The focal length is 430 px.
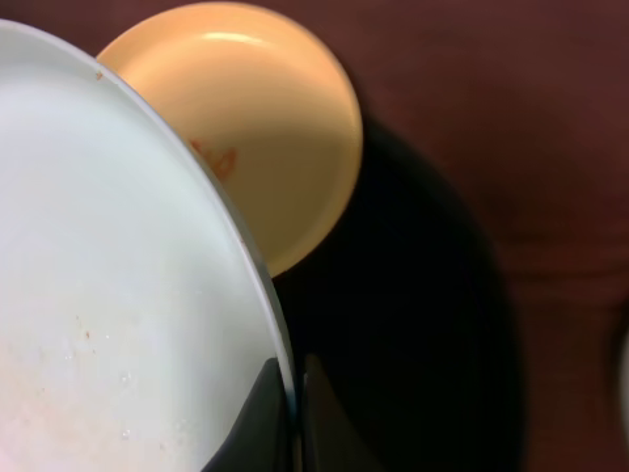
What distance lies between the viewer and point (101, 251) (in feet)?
0.369

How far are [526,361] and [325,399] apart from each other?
0.222 m

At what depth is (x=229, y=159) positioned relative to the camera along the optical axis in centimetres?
26.7

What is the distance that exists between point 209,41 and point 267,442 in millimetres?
271

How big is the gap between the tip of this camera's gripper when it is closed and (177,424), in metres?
0.039

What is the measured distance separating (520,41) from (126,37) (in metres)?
0.288

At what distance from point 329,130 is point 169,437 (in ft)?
0.639

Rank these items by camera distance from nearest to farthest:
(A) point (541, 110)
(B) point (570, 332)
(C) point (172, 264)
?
(C) point (172, 264) < (B) point (570, 332) < (A) point (541, 110)

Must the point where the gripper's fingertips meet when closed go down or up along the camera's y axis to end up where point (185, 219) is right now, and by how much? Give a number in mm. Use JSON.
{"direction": "up", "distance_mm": 39}

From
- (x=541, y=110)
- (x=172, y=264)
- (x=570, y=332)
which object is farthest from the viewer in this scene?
(x=541, y=110)

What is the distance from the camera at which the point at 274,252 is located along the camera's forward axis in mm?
246

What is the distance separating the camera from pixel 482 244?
0.274 meters

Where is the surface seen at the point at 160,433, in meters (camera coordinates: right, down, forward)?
(-0.043, 0.055, 0.115)

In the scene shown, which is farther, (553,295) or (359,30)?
(359,30)

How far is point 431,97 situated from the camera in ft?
1.032

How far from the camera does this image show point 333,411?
6.9cm

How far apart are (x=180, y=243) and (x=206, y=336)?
0.025 m

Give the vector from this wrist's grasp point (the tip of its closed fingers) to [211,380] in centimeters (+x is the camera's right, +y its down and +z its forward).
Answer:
(-1.9, 0.3, 1.4)

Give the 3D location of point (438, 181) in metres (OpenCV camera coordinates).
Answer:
(0.076, -0.034, 0.269)

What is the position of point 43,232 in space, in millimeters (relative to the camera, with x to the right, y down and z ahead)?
(-78, -1, 117)

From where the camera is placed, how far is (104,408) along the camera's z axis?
0.119m

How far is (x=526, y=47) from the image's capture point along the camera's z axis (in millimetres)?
334

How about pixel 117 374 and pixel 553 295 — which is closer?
pixel 117 374

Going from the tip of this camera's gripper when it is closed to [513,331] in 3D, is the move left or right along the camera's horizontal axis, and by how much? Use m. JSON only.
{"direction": "right", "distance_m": 0.118}

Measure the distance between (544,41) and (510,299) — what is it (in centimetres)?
20.9

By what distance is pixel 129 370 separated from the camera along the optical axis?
0.379 feet

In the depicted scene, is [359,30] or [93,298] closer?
[93,298]
